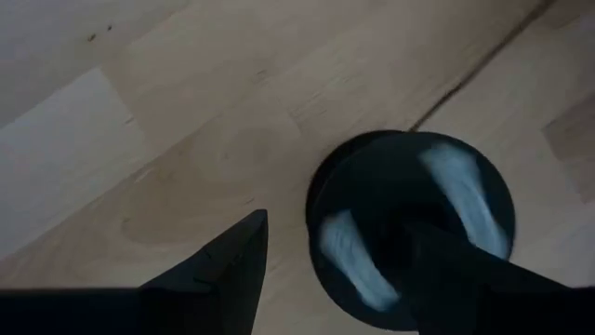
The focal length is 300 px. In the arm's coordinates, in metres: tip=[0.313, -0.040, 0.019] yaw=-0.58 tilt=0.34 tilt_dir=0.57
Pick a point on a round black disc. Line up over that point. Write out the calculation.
Round black disc: at (408, 228)
Going straight down, the gripper lands at: (327, 222)
Gap right in the picture: about 0.018 m
Gap up in the picture: about 0.003 m
Picture right, in the arm's axes = (cos(yaw), sin(yaw)) = (cos(-0.58), sin(-0.58)) = (0.836, -0.548)
Picture up, in the arm's axes = (-sin(yaw), cos(yaw)) = (0.548, 0.836)
Move = gap right * picture right + gap up * picture up = 0.018 * (0.836, -0.548) + 0.003 * (0.548, 0.836) = (0.017, -0.007) m
Target = tip + move = (0.313, -0.040) + (0.017, -0.007) = (0.330, -0.047) m
Distance to move = sqrt(0.017^2 + (-0.007)^2) = 0.018 m
Lined up before moving (within 0.02 m)? 0.018 < 0.02, so yes
